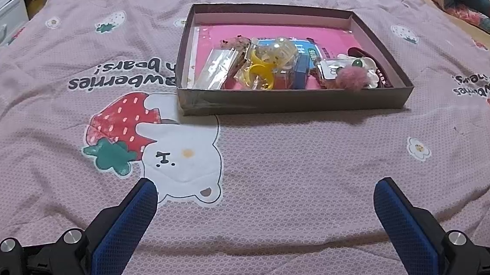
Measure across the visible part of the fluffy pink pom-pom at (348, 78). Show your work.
True size ≈ 3.9 cm
Endpoints: (335, 78), (368, 78)
Apparent size = 368 - 335 = 33 px
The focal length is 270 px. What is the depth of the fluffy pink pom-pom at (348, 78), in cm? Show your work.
Depth = focal length * true size / apparent size = 270 * 3.9 / 33 = 31.9 cm
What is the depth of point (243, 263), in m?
0.180
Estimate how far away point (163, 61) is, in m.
0.348
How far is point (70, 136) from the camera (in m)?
0.236
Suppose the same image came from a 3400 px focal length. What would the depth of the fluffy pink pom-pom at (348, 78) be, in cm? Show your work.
Depth = focal length * true size / apparent size = 3400 * 3.9 / 33 = 401.8 cm
